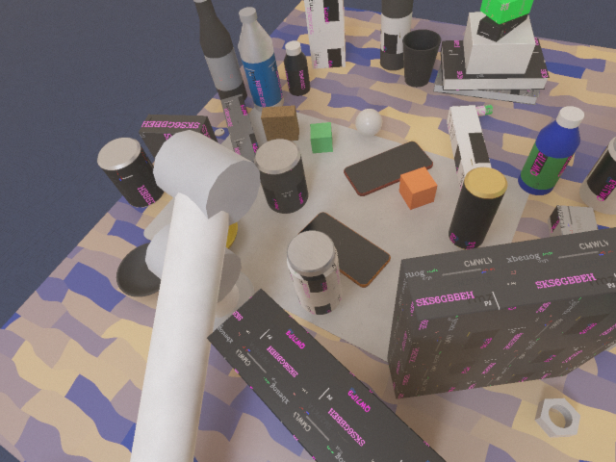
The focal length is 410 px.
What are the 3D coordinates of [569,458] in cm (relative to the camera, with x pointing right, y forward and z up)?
(29.7, 46.5, -25.9)

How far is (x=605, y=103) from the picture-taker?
2.495 ft

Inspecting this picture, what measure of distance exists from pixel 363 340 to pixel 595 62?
751 mm

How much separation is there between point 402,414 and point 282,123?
52.6cm

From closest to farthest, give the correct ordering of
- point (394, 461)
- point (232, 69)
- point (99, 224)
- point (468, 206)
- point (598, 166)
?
point (394, 461)
point (468, 206)
point (598, 166)
point (99, 224)
point (232, 69)

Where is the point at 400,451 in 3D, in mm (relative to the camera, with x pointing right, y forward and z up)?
(55, 241, -130)

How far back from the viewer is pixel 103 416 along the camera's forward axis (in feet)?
1.814

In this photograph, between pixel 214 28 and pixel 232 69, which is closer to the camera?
pixel 214 28

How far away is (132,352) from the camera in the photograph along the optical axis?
1.963 feet

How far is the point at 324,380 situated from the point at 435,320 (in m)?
0.094

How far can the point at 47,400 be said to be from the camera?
574 mm

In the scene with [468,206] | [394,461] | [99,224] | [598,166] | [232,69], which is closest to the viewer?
[394,461]

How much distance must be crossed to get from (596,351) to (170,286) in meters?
0.444

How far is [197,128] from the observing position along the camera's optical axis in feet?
1.907

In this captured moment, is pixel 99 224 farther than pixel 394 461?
Yes

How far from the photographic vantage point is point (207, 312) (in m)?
0.416

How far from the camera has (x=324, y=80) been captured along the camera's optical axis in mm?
896

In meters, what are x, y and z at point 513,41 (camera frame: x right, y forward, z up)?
(0.364, 0.724, 0.335)

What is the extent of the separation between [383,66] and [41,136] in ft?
6.879

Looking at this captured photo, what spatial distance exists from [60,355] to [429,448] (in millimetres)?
578

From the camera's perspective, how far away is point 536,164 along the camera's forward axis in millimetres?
620

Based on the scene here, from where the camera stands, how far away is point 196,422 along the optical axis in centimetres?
41.1

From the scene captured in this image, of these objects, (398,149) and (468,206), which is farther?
(398,149)
